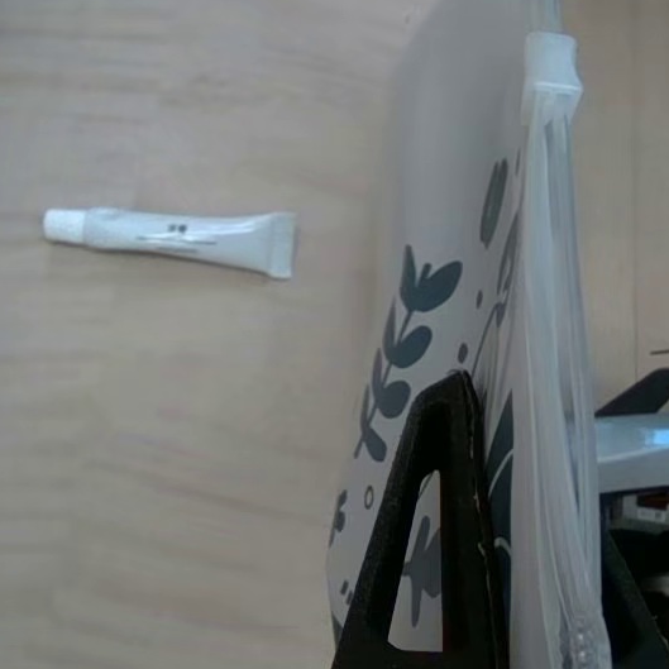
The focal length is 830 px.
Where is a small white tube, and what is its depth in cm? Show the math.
Pixel: (170, 235)
Opposite edges: (45, 239), (293, 246)
Size in pixels = √((293 − 45)² + (246 − 239)²) = 248 px
Real size ≈ 7.5 cm
Distance from the camera = focal length × real size ÷ size in pixels = 830 × 7.5 ÷ 248 = 25.1 cm
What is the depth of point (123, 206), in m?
0.261
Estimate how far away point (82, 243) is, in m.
0.251
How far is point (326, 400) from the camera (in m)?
0.247
